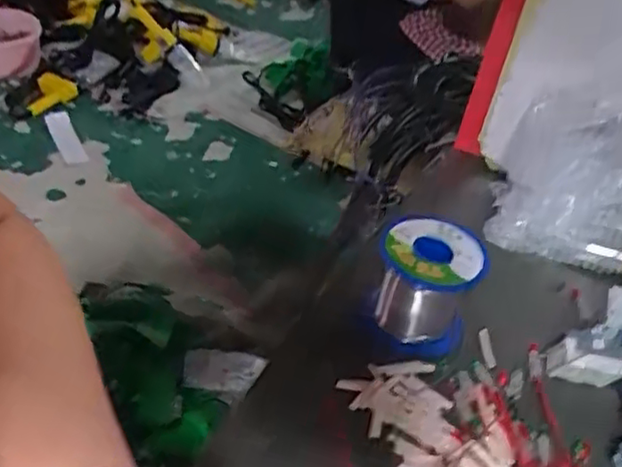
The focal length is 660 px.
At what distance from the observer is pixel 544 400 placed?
16.07 inches

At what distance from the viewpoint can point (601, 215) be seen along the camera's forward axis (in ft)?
1.56

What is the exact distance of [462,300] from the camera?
50.5 cm

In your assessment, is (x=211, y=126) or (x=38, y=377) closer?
(x=38, y=377)

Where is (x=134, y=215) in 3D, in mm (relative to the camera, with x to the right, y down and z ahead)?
(-460, -47, 1699)

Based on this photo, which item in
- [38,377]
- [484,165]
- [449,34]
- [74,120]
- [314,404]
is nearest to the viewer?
[38,377]

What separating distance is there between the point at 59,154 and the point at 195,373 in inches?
44.45

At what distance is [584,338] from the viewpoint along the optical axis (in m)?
0.41

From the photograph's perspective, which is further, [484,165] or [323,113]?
[323,113]

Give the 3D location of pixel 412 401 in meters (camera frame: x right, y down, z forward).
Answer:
(0.059, 0.099, 0.388)

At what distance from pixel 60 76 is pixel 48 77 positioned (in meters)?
0.04

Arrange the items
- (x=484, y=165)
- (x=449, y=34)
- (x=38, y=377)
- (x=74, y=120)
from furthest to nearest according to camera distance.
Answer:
(x=74, y=120) > (x=449, y=34) > (x=484, y=165) > (x=38, y=377)

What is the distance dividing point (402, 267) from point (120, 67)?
212.1 cm

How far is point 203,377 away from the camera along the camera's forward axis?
1012 mm

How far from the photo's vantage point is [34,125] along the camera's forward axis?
6.415 feet

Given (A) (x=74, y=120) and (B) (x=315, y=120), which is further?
(A) (x=74, y=120)

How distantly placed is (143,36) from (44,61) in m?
0.38

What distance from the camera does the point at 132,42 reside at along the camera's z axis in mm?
2398

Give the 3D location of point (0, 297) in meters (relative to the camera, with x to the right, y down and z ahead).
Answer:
(-0.136, 0.028, 0.285)

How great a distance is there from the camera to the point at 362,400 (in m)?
0.38

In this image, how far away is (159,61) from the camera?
234.8cm

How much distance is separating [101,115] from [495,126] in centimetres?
178.0

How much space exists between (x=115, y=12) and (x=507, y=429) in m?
2.42
